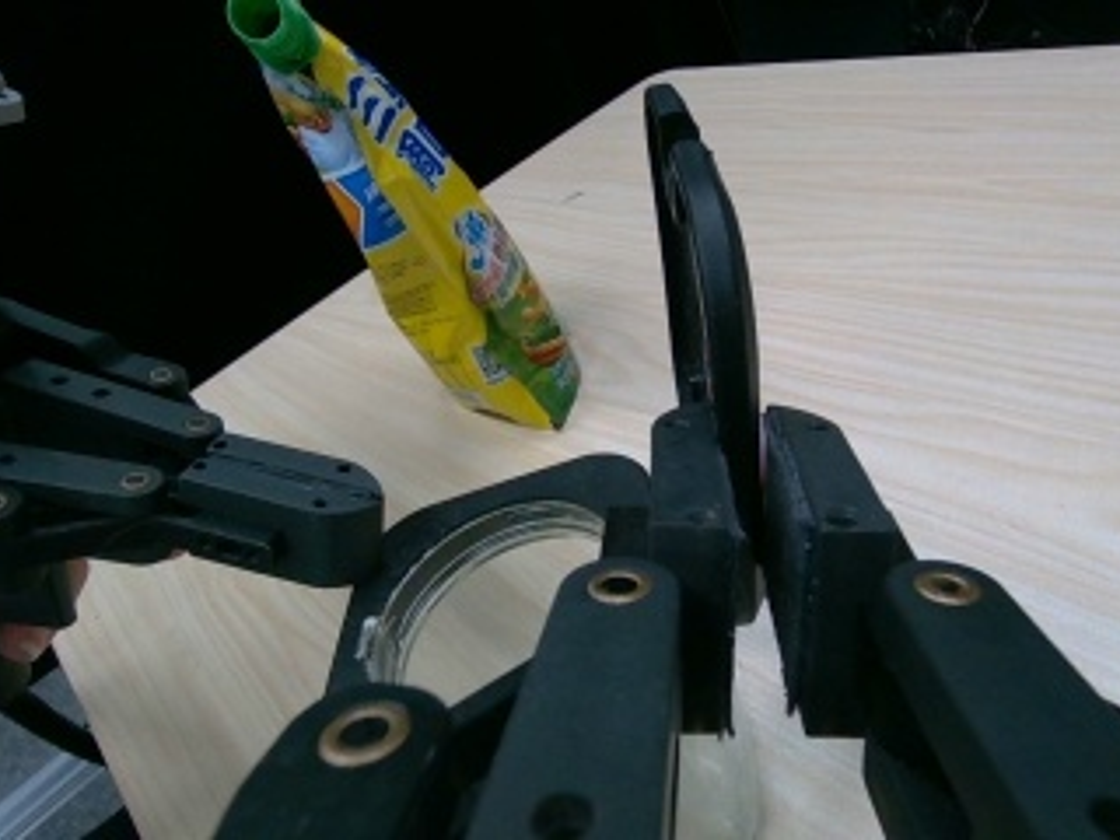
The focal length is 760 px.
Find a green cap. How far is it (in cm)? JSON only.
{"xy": [292, 36], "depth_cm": 24.0}
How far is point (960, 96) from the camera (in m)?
0.463
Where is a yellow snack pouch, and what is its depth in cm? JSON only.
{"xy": [467, 302], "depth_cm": 29.7}
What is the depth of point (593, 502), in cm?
17.3
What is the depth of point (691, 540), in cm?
7.6
